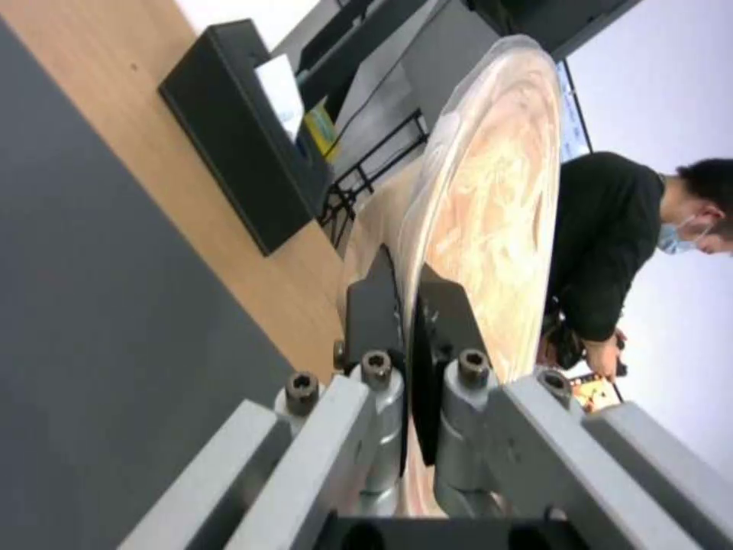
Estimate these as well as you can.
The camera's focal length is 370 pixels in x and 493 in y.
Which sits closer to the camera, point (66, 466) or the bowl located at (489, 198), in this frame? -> bowl located at (489, 198)
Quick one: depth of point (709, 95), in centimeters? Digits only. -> 232.1
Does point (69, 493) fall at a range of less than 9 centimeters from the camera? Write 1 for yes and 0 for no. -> 0
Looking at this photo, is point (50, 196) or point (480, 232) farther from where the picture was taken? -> point (50, 196)
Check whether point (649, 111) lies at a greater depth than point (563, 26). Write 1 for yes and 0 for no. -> 1
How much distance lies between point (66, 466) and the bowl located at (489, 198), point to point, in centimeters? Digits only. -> 29.0
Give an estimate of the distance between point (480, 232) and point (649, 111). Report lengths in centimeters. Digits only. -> 294.3
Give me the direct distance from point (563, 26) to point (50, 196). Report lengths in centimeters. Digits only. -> 61.1
